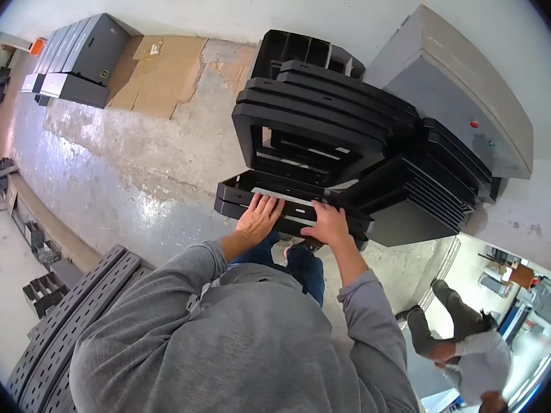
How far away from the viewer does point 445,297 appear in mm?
1269

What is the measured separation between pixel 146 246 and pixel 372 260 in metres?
1.60

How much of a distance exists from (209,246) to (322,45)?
1.03 metres

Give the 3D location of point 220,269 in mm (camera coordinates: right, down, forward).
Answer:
(-114, 131, 420)

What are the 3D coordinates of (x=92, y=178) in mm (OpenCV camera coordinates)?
(-1480, -216, 1228)

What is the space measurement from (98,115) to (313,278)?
1950 mm

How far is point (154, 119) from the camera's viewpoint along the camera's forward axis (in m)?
1.20

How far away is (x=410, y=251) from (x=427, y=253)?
188 millimetres

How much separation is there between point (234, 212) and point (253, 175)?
0.67 metres

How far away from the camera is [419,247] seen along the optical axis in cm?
136.3

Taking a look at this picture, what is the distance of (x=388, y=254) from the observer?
136.6cm

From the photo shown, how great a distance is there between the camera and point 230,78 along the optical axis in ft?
3.82

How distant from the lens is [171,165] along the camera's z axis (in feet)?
4.05

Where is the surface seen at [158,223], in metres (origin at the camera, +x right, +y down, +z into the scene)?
(-0.801, 0.124, 1.300)

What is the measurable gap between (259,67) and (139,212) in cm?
121.3

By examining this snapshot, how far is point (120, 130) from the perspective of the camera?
1190 mm

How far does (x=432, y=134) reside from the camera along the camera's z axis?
1.874ft

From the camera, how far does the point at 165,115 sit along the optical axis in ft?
3.92
